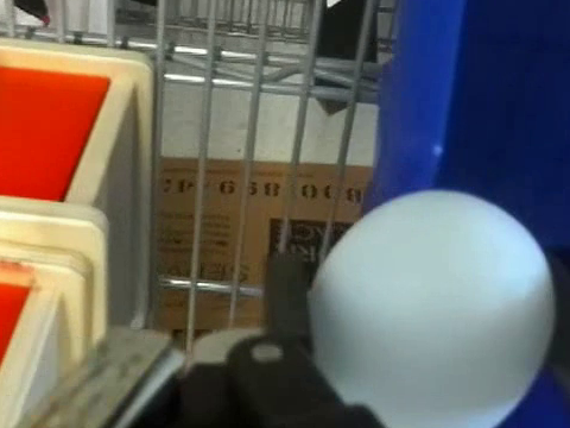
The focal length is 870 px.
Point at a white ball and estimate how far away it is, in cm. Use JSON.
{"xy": [434, 308], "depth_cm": 14.7}
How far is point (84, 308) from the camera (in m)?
0.266
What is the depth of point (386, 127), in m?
0.229
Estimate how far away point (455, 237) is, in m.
0.150
